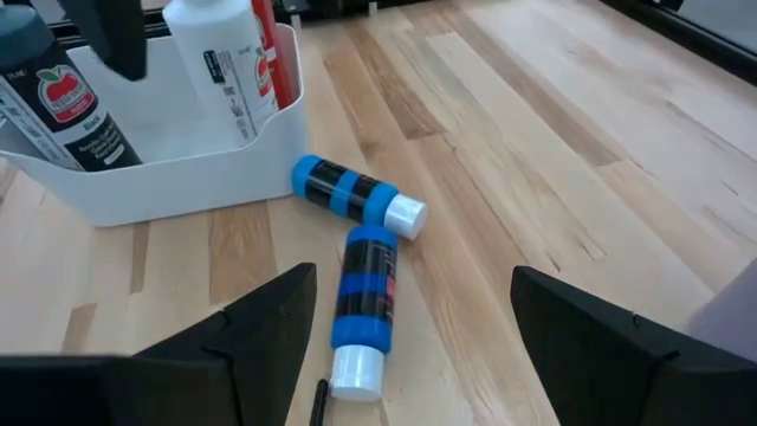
Query: Approach-axis distance from fingertips to the white bin near (178,166), please. Write numbers in words.
Result: Sixteen centimetres.
Query: In which lateral direction, left or right, does the white bin near (178,166) sit relative to the gripper?
Result: Left.
